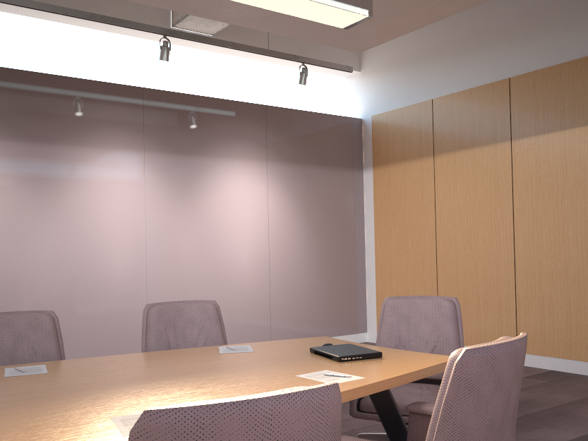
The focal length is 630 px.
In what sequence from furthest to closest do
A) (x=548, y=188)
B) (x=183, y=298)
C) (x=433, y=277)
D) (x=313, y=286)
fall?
(x=313, y=286) → (x=433, y=277) → (x=183, y=298) → (x=548, y=188)

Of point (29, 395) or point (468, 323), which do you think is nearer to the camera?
point (29, 395)

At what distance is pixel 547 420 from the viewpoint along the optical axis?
439 centimetres

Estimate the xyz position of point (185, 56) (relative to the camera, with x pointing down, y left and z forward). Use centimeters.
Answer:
(-193, 127, 745)

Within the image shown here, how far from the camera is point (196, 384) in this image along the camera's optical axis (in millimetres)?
2364

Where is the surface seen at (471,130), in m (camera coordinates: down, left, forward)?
(-1.01, -2.00, 7.03)

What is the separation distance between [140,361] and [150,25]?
350 cm

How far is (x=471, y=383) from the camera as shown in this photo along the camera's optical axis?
184 cm

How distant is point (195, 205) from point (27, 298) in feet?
6.54

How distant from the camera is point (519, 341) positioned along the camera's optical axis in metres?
1.97

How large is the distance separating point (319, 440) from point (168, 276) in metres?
5.63

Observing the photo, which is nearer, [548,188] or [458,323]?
[458,323]

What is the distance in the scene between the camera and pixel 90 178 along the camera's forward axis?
6.40 m

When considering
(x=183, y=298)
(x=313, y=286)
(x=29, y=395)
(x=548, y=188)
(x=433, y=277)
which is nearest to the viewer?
(x=29, y=395)

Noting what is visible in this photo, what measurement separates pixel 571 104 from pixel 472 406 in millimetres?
5018

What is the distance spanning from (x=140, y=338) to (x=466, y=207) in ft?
12.7

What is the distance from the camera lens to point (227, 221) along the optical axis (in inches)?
286

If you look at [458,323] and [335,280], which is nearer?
[458,323]

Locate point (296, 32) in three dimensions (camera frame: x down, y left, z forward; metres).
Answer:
(-1.58, -0.02, 5.34)

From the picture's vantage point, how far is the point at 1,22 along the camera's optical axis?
6.31m

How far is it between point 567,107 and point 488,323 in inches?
94.6

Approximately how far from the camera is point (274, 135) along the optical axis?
25.4 ft

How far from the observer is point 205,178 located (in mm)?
7145
